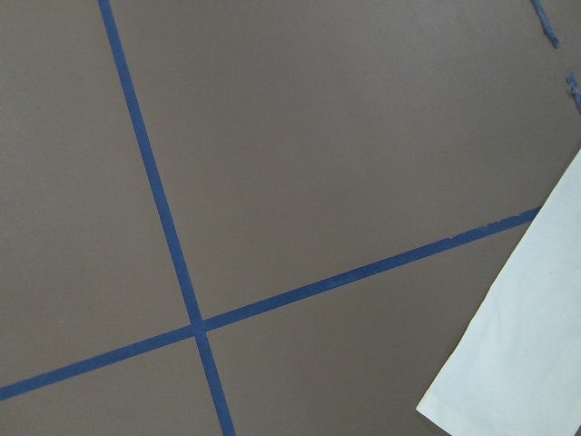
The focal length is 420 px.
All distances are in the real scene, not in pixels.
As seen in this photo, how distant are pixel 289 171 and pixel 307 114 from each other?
56mm

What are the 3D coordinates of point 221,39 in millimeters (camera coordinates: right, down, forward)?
(-64, -168, 393)

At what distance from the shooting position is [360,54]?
0.397 metres

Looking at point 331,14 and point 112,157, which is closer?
point 112,157

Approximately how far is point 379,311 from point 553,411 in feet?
0.554

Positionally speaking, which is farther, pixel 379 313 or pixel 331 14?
pixel 331 14

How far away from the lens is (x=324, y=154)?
38.1cm

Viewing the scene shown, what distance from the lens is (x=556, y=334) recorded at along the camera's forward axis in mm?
364

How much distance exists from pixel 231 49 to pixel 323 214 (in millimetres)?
176

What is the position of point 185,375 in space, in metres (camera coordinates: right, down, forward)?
(-0.087, 0.128, 0.348)

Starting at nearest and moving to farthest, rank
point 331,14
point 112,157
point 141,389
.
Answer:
point 141,389
point 112,157
point 331,14

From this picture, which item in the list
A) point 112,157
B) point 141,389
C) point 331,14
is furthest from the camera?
point 331,14

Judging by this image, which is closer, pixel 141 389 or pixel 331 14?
pixel 141 389

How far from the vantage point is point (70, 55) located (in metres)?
0.385

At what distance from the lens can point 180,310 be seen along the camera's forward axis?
1.166 feet

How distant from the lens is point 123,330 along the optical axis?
1.152 ft

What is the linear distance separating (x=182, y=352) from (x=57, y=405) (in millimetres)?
107

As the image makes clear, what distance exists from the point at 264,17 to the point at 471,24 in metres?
0.199

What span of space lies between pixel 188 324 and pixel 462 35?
0.367 m

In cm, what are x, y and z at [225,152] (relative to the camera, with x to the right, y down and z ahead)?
(-5.8, -6.1, 37.8)

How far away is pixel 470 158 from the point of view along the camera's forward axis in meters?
0.386

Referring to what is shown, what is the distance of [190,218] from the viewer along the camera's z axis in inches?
14.47

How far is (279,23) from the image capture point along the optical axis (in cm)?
39.8
